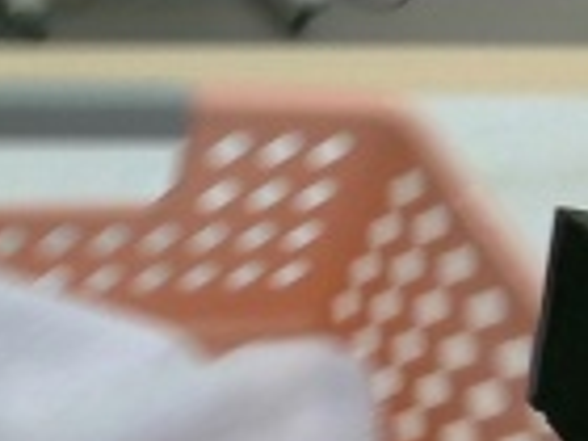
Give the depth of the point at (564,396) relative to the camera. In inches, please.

Looks like 4.1in.

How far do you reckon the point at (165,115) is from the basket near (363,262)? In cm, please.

Approximately 8.1cm.

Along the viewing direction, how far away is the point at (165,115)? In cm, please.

Approximately 24.8cm.

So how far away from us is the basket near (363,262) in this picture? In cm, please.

About 29.1cm.

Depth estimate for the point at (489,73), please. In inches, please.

About 20.2in.

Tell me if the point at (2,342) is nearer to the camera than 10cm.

no

